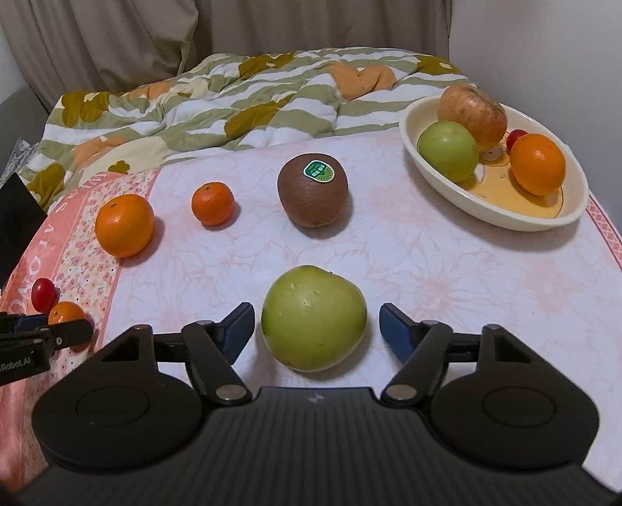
Question: Estimate how far from the lens the point at (524, 334) is. In cm, please. A rough figure will do. Say it as you would aloud.
Answer: fifteen centimetres

Question: Taking depth into account, what's the distance between the point at (462, 62) and the point at (194, 89), in cm? A rough figure will do. Say it as you would aloud.
Answer: one hundred nine centimetres

Question: distance from camera to the point at (123, 119), in cm? A rough figure will do. Say it as you would aloud.
Answer: seventy-four centimetres

Question: What distance is the point at (334, 103) from the camera at, in cm? A rough figure will do. Say it as you would aloud.
Answer: sixty-eight centimetres

Question: Would the point at (194, 89) be farther from the viewpoint than the point at (161, 307)? Reply YES or NO.
Answer: YES

Question: what is distance of the point at (462, 62) to the camera
In cm, please. A rough figure will do. Say it as you would aloud.
Answer: ninety-six centimetres

Question: Find the depth of the point at (449, 277). In cm, please. A rough figure will do. Say it as you would aloud.
Answer: eighteen centimetres

Question: how far is it the point at (334, 103) to the point at (449, 277)
In cm, please. A rough figure will do. Say it as you would aloud.
Answer: sixty-three centimetres

